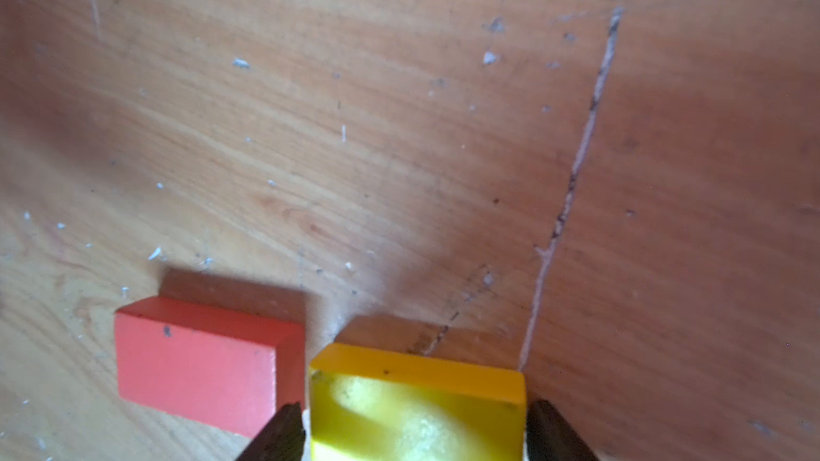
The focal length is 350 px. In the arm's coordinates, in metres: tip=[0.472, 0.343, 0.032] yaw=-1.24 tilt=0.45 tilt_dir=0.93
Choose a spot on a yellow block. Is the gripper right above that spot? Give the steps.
Yellow block: at (413, 427)
Where the gripper would land: (419, 424)
Offset right in the image ≈ -0.001 m
Offset up in the image ≈ 0.003 m
Image right, in the arm's axes = (cos(yaw), sin(yaw)) = (cos(-1.24), sin(-1.24)) = (0.325, -0.946)
Image up, in the arm's axes = (-sin(yaw), cos(yaw)) = (0.946, 0.325)
Move = offset right × image right + offset up × image up = -0.001 × (0.325, -0.946) + 0.003 × (0.946, 0.325) = (0.003, 0.002) m
Target = tip + move = (0.472, 0.343) + (0.003, 0.002) = (0.475, 0.345) m
Distance to move = √(0.003² + 0.002²) = 0.004 m
Lined up (within 0.02 m)? 0.004 < 0.02, so yes
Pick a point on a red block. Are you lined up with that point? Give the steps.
Red block: at (196, 355)
Where the gripper would land: (419, 424)
Offset right in the image ≈ -0.071 m
Offset up in the image ≈ 0.011 m
Image right, in the arm's axes = (cos(yaw), sin(yaw)) = (cos(-1.24), sin(-1.24)) = (0.325, -0.946)
Image up, in the arm's axes = (-sin(yaw), cos(yaw)) = (0.946, 0.325)
Move = offset right × image right + offset up × image up = -0.071 × (0.325, -0.946) + 0.011 × (0.946, 0.325) = (-0.013, 0.071) m
Target = tip + move = (0.472, 0.343) + (-0.013, 0.071) = (0.459, 0.414) m
Distance to move = √((-0.013)² + 0.071²) = 0.072 m
Lined up (within 0.02 m)? 0.072 ≥ 0.02, so no
